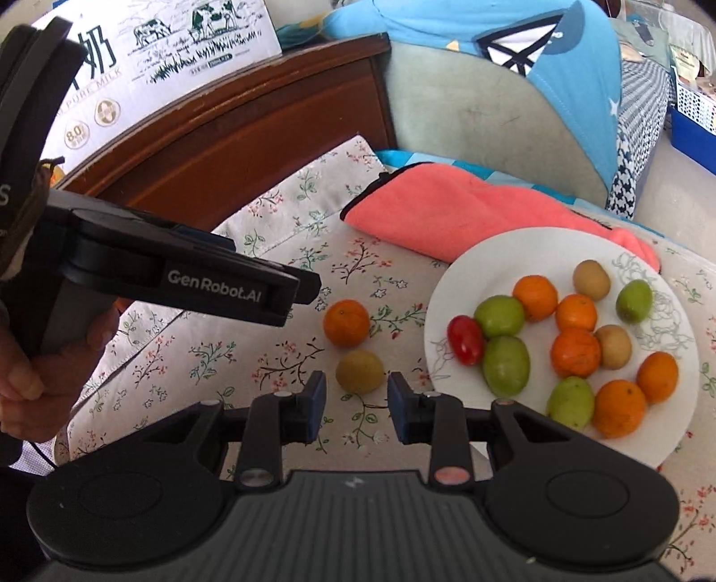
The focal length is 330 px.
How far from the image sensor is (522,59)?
242 millimetres

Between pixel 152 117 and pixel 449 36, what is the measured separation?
349 millimetres

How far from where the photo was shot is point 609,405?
0.130m

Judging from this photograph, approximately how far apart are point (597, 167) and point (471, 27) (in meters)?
0.204

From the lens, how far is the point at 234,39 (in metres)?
0.288

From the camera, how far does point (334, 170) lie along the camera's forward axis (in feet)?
1.270

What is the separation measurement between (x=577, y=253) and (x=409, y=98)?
0.320 meters

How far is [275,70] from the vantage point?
0.288 m

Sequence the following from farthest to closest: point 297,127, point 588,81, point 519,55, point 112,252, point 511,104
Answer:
point 297,127 → point 511,104 → point 519,55 → point 588,81 → point 112,252

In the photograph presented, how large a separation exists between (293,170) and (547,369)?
0.346 m

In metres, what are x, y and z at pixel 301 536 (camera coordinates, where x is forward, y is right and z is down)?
(0.042, -0.008, 0.036)

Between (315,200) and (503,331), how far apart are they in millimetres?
266

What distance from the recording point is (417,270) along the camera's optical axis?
0.893 feet

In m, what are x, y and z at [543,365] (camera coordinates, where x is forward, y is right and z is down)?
(0.180, 0.118, 0.040)

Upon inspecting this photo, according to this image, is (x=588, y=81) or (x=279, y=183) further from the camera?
(x=279, y=183)

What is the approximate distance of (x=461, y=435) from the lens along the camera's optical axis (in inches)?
2.82

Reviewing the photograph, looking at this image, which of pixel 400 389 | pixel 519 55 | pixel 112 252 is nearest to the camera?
pixel 112 252

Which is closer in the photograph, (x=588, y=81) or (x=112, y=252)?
(x=112, y=252)

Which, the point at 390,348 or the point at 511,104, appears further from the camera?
the point at 511,104

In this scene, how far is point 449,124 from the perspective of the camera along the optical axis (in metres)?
0.383

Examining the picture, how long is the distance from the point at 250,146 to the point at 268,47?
0.147m

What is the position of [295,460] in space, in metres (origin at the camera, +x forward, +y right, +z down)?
(0.186, -0.035, 0.097)

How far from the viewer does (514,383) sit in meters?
0.161
